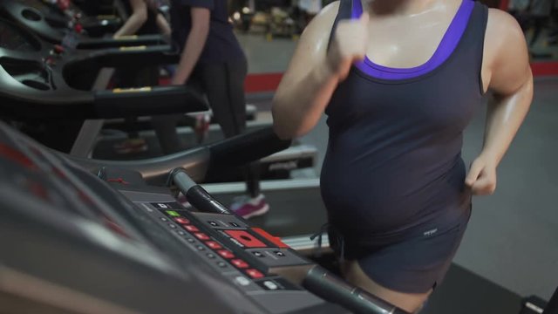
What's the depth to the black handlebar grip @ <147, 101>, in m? Maybe 2.69 m.
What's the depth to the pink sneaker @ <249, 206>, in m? Maybe 3.99 m.
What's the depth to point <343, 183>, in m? Maybe 1.94 m.
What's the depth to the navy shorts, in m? Maybe 1.94 m.
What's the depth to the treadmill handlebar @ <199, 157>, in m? Maybe 2.03 m.
